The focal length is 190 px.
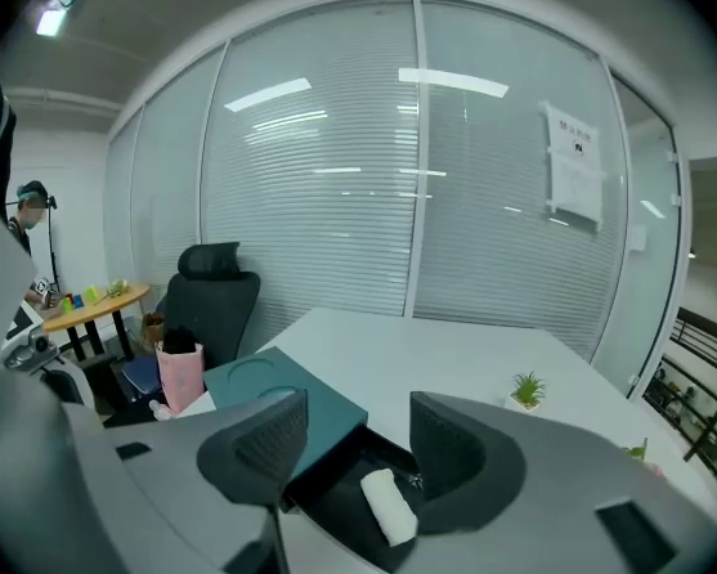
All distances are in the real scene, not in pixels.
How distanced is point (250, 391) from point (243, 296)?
59.5 cm

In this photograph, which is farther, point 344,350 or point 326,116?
point 326,116

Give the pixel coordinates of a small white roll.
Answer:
(390, 506)

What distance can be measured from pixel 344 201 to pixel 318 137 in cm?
30.9

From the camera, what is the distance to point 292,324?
2.070 ft

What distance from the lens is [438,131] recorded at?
1.999 ft

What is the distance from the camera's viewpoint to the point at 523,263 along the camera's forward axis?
65.6cm

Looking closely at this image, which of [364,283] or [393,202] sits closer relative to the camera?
[393,202]

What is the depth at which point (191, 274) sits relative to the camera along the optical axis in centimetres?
75.7

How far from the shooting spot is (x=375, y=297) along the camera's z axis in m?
0.797

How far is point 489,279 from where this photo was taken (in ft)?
2.299

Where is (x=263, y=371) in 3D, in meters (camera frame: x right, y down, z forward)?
(-0.161, 0.142, 0.291)

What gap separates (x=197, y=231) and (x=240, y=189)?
37.3 cm

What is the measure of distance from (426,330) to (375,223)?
44.1cm

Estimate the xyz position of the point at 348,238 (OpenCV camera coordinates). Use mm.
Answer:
(-41, -194, 765)

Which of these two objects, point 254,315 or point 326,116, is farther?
point 254,315

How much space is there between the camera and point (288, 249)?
820 mm

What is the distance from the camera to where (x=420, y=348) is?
1.743 feet
